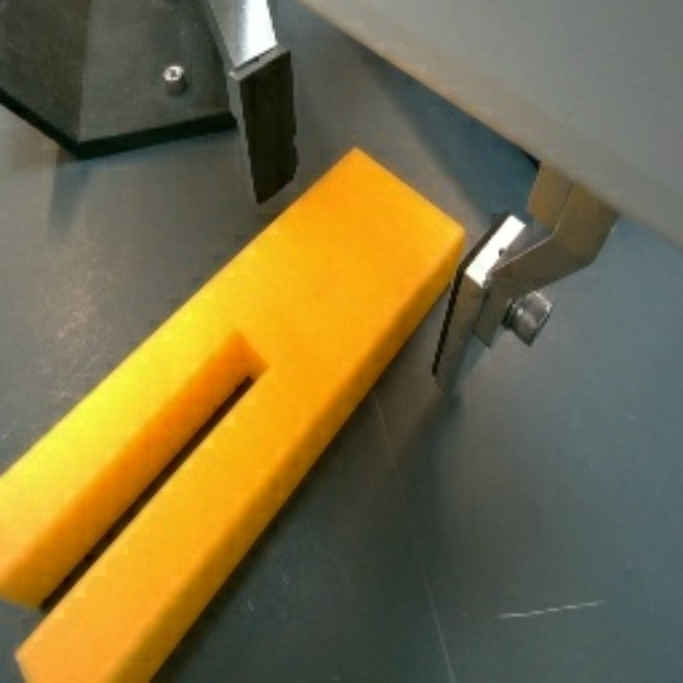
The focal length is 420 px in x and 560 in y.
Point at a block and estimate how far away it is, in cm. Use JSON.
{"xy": [241, 457], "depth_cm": 10.8}
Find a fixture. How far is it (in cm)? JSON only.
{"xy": [110, 84], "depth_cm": 20.5}
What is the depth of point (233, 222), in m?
0.174
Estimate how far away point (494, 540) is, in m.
0.119
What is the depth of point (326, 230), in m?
0.144
